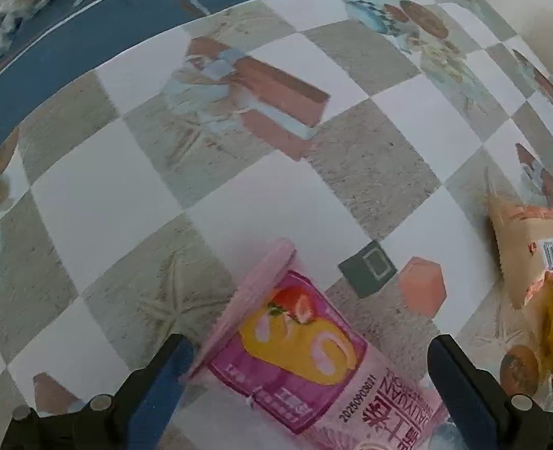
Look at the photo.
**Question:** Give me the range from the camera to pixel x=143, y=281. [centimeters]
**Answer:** 12.3 centimeters.

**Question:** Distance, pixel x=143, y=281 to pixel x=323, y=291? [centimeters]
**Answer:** 7.8 centimeters.

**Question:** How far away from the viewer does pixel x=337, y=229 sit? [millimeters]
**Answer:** 143 millimeters.

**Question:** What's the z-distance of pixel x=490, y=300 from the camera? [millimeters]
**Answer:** 145 millimeters.

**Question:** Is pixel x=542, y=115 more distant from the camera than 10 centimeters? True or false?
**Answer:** True.

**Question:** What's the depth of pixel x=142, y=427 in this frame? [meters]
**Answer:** 0.066 meters.

